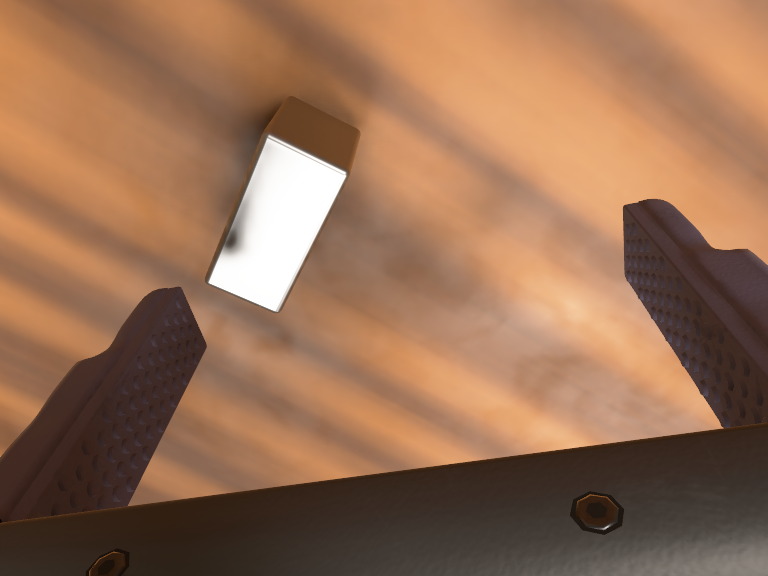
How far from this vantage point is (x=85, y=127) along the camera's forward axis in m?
0.199

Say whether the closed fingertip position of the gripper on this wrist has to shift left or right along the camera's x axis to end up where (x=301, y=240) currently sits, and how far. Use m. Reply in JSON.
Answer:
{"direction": "left", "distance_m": 0.028}

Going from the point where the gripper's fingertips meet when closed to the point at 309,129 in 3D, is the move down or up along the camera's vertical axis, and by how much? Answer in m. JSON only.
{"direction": "up", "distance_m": 0.044}

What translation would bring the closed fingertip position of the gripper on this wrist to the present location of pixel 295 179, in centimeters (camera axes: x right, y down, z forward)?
(-2.8, -2.8, 1.3)

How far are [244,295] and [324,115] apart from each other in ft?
0.202

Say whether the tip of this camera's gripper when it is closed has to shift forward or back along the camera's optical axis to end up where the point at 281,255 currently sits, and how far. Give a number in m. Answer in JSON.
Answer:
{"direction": "forward", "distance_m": 0.026}

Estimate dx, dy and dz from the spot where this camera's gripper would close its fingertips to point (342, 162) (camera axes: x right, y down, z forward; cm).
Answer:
(-1.5, -3.3, 1.3)

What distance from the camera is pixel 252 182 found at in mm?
166

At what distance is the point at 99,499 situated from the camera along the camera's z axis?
0.359ft

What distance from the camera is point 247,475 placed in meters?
0.281

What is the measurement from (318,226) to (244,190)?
0.023 meters

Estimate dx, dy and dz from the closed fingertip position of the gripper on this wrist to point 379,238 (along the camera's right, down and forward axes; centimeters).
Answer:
(-0.5, -1.6, 6.4)

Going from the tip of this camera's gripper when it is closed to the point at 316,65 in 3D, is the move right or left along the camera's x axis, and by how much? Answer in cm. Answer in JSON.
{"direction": "left", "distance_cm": 2.5}

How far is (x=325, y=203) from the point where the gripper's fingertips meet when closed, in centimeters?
3.4

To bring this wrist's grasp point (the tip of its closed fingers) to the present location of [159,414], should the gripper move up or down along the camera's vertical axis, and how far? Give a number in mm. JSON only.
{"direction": "down", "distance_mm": 30}

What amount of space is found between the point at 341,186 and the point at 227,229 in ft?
0.122

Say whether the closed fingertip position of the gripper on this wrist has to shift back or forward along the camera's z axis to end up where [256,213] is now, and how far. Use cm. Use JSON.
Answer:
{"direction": "forward", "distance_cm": 1.9}

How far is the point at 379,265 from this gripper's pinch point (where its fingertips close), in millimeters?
70

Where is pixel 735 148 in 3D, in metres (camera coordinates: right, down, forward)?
(0.115, -0.046, 0.196)

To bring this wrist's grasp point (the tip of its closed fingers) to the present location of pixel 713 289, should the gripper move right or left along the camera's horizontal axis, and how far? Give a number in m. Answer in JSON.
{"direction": "right", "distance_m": 0.054}
